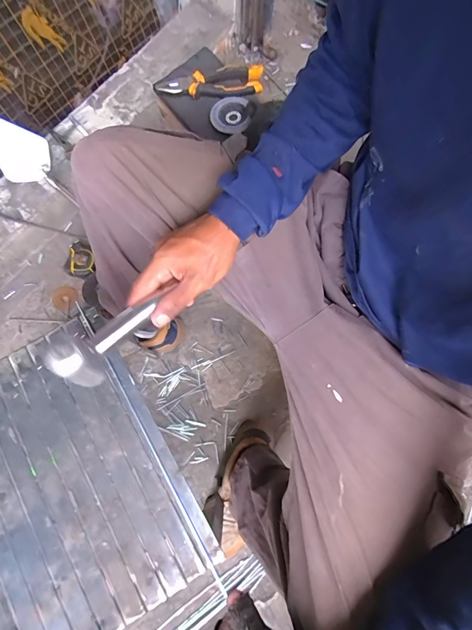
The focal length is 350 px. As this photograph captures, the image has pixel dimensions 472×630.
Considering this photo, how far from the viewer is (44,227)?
851mm

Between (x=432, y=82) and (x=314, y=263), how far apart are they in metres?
0.21

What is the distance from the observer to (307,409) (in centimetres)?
39.4

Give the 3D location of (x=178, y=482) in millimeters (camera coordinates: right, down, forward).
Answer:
(-69, 199, 411)

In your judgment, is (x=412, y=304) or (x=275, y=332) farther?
(x=275, y=332)

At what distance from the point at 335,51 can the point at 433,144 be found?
169 millimetres

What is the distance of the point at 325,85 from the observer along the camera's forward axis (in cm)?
34.5

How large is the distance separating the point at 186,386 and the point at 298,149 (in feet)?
1.99

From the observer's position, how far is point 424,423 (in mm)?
372

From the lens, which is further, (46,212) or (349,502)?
(46,212)

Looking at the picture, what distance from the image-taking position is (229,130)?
0.63 m

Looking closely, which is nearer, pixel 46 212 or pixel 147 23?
pixel 46 212

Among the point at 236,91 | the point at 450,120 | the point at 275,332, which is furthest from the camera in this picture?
the point at 236,91

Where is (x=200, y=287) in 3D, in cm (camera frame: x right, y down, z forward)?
(-3.7, -2.9, 36.4)

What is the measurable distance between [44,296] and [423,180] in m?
0.90

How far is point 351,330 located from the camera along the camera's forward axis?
39.2cm

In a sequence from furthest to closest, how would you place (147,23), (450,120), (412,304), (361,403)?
1. (147,23)
2. (361,403)
3. (412,304)
4. (450,120)

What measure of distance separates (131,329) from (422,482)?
13.35 inches

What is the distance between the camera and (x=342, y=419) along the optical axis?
38.1cm

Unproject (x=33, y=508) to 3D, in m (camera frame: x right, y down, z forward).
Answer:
(-0.238, 0.229, 0.408)

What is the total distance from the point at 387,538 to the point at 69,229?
939mm

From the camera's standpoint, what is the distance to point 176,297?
1.189ft

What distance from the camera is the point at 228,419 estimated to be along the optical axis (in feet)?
2.68
